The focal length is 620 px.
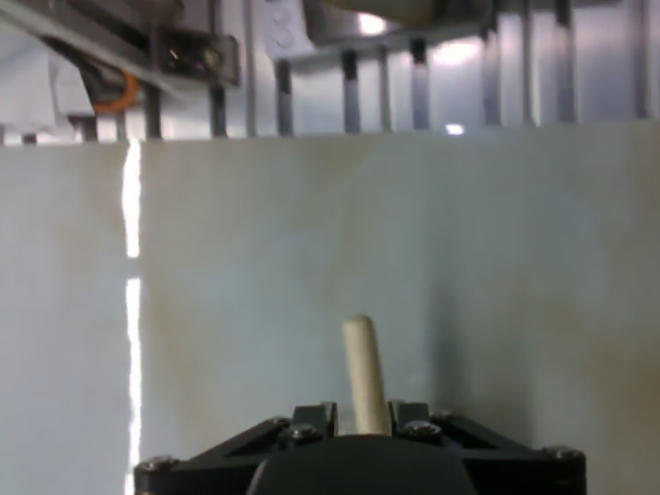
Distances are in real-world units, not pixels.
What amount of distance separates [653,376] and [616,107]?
142 mm

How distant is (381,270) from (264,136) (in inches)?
3.95

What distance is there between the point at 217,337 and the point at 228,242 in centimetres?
5.4

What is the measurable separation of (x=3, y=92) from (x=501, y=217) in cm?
28.1

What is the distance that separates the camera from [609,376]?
0.319 m

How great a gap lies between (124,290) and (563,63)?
27.7 centimetres

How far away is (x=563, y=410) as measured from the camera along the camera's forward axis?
324mm

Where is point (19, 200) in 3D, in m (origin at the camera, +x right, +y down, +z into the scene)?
(-0.183, -0.028, 0.382)

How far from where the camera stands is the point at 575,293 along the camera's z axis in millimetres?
323

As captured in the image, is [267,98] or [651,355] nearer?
[651,355]

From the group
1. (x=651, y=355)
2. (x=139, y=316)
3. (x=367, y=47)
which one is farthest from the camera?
(x=139, y=316)

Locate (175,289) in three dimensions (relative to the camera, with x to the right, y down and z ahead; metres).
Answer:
(-0.089, 0.024, 0.365)

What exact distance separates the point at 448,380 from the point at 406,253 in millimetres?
73

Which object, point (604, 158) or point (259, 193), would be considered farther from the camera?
point (259, 193)

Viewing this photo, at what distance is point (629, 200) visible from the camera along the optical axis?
0.318 m

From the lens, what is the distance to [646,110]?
1.046 ft

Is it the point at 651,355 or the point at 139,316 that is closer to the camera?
the point at 651,355

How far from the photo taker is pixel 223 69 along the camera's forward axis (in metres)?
0.352

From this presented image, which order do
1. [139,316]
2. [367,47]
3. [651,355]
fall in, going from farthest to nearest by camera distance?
[139,316], [367,47], [651,355]

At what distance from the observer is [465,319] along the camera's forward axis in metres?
0.334

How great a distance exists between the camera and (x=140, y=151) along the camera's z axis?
36.8cm

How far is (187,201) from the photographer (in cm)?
36.3

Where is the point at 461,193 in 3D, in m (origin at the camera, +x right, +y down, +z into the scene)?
(0.072, -0.030, 0.334)
